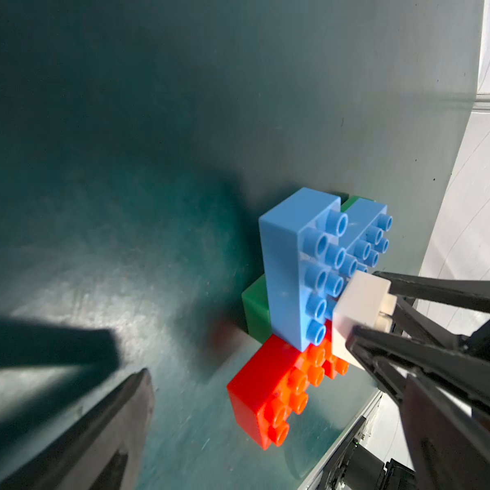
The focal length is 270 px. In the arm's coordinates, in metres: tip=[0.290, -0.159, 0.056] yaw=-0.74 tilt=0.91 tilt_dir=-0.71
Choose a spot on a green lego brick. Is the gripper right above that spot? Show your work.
Green lego brick: at (256, 295)
Spot straight below the gripper: (196, 331)
Gap right in the image ~ 0.033 m
Gap up in the image ~ 0.003 m
Image right, in the arm's axes = (cos(yaw), sin(yaw)) = (cos(-0.74), sin(-0.74)) = (0.738, -0.674)
Image up, in the arm's axes = (-sin(yaw), cos(yaw)) = (0.674, 0.738)
Move = gap right * image right + gap up * image up = 0.033 * (0.738, -0.674) + 0.003 * (0.674, 0.738) = (0.026, -0.020) m
New position = tip + move = (0.290, -0.159) + (0.026, -0.020) = (0.316, -0.179) m
Length of the move = sqrt(0.026**2 + (-0.020)**2) = 0.033 m
Lined up (within 0.02 m)? 0.033 >= 0.02, so no
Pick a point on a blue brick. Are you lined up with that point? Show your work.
Blue brick: at (305, 225)
Spot straight below the gripper: (196, 331)
Gap right in the image ~ 0.030 m
Gap up in the image ~ 0.047 m
Image right, in the arm's axes = (cos(yaw), sin(yaw)) = (cos(-0.74), sin(-0.74)) = (0.738, -0.674)
Image up, in the arm's axes = (-sin(yaw), cos(yaw)) = (0.674, 0.738)
Move = gap right * image right + gap up * image up = 0.030 * (0.738, -0.674) + 0.047 * (0.674, 0.738) = (0.054, 0.014) m
New position = tip + move = (0.290, -0.159) + (0.054, 0.014) = (0.344, -0.145) m
Length of the move = sqrt(0.054**2 + 0.014**2) = 0.056 m
Lined up (within 0.02 m)? 0.056 >= 0.02, so no
